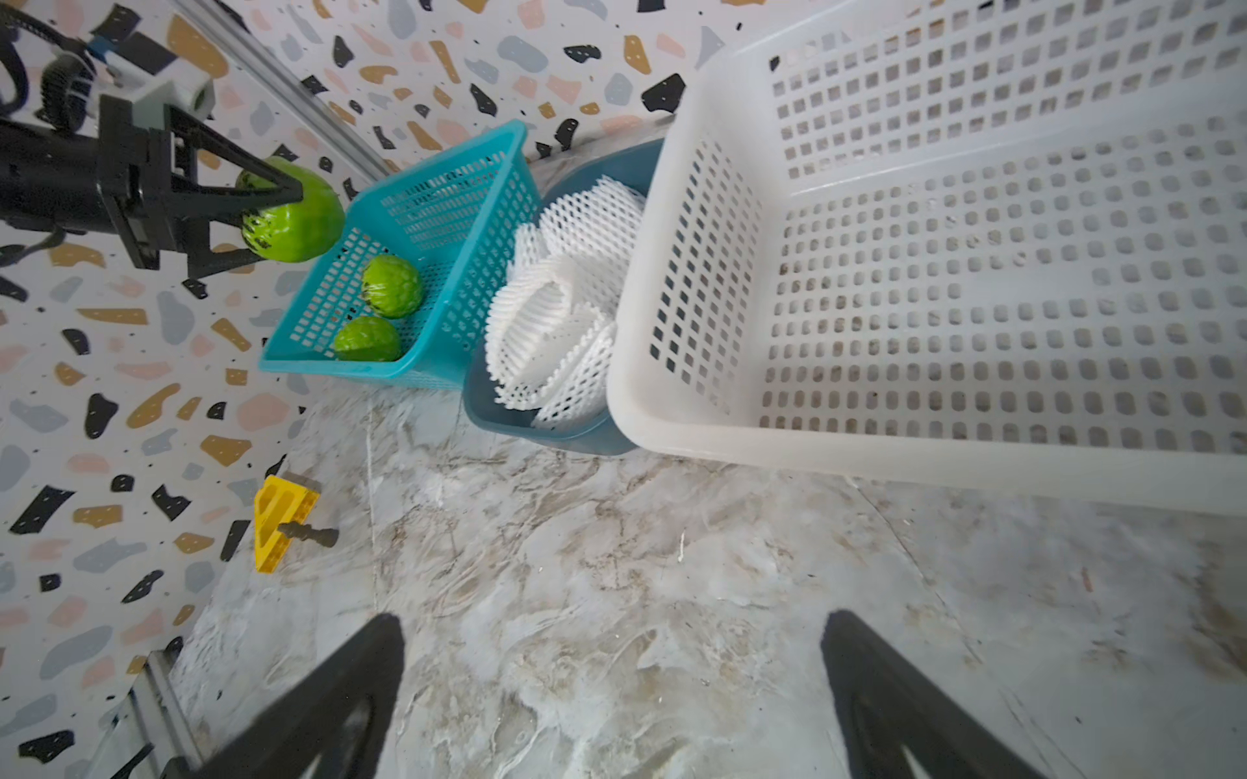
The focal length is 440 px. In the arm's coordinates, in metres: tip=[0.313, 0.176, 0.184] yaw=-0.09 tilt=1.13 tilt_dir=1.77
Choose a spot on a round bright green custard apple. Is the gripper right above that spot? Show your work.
Round bright green custard apple: at (296, 231)
Spot straight below the gripper: (793, 673)
Error right in the picture ≈ -0.275 m
Error up in the picture ≈ 0.270 m
Picture right, in the arm's axes = (cos(yaw), sin(yaw)) = (cos(-0.09), sin(-0.09)) = (0.996, -0.090)
Picture up, in the arm's axes = (-sin(yaw), cos(yaw)) = (0.090, 0.996)
Move = error right * picture right + error up * picture up = -0.275 * (0.996, -0.090) + 0.270 * (0.090, 0.996) = (-0.250, 0.294) m
Goal = tip + move = (0.313, 0.176) + (-0.250, 0.294) = (0.063, 0.470) m
Distance to move = sqrt((-0.250)^2 + 0.294^2) = 0.386 m
Lined up (within 0.02 m)? 0.386 >= 0.02, so no
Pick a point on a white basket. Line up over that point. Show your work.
White basket: at (937, 285)
Spot straight below the gripper: (793, 673)
Error right in the picture ≈ 0.119 m
Error up in the picture ≈ 0.175 m
Picture right, in the arm's axes = (cos(yaw), sin(yaw)) = (cos(-0.09), sin(-0.09)) = (0.996, -0.090)
Picture up, in the arm's axes = (-sin(yaw), cos(yaw)) = (0.090, 0.996)
Move = error right * picture right + error up * picture up = 0.119 * (0.996, -0.090) + 0.175 * (0.090, 0.996) = (0.134, 0.164) m
Goal = tip + move = (0.313, 0.176) + (0.134, 0.164) = (0.447, 0.340) m
Distance to move = sqrt(0.134^2 + 0.164^2) = 0.212 m
Lined up before moving (within 0.02 m)? 0.212 >= 0.02, so no
